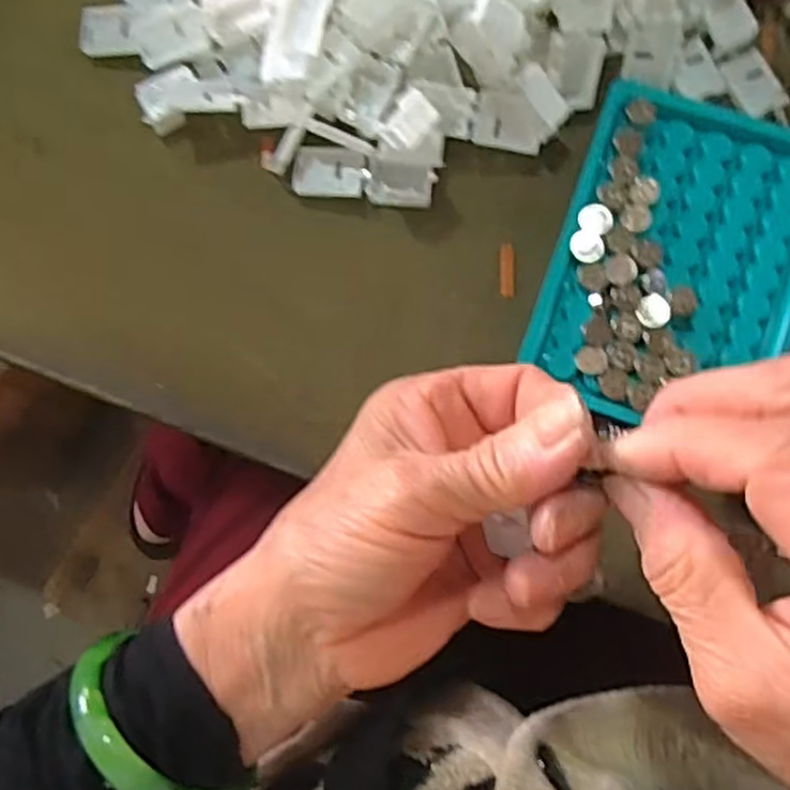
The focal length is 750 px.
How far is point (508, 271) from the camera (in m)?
0.30
